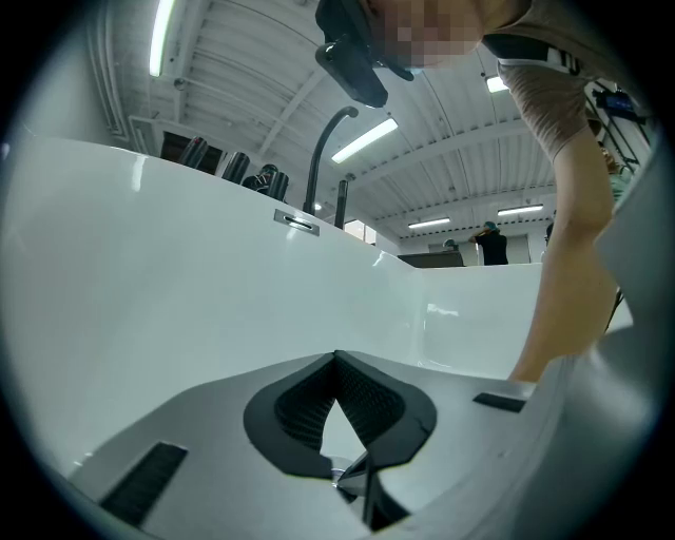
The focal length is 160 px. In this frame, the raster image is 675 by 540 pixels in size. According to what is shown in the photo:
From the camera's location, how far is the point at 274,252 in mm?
291

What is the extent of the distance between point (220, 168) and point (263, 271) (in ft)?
11.356

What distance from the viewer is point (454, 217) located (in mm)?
4067

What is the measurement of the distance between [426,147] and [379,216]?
274.4 cm

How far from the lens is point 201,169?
2.350m

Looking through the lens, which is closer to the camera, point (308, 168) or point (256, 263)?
point (256, 263)

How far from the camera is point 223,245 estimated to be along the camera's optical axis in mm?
228

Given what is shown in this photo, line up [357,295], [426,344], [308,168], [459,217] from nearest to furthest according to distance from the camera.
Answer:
1. [357,295]
2. [426,344]
3. [308,168]
4. [459,217]

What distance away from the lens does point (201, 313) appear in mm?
195

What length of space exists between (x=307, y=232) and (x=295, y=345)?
0.242 m

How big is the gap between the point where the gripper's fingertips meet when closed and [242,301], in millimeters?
214

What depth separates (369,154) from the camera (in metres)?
2.508

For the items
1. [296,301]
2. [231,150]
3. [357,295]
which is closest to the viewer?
[296,301]

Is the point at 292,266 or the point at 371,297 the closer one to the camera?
the point at 292,266

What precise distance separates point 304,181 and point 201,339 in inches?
145.96

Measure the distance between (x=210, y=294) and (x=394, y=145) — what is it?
124.16 inches

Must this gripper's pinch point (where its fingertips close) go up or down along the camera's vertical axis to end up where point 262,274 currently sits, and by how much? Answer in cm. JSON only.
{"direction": "up", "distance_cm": 4.6}

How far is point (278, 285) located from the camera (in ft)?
0.954

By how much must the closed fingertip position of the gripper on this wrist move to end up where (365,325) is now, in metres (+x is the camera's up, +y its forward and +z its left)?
(-0.109, 0.341, -0.072)

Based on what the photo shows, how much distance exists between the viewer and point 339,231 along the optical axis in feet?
1.366

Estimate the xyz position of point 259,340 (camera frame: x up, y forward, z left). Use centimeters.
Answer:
(-12.4, 25.3, 13.8)

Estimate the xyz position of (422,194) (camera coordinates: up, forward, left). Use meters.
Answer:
(1.841, 3.387, -2.039)

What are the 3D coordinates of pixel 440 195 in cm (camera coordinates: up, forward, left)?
(180.9, 325.7, -246.4)

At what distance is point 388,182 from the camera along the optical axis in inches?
126.43

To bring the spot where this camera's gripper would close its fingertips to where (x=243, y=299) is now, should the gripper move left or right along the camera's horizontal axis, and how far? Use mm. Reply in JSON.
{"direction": "left", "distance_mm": 168}

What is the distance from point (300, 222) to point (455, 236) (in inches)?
237.70
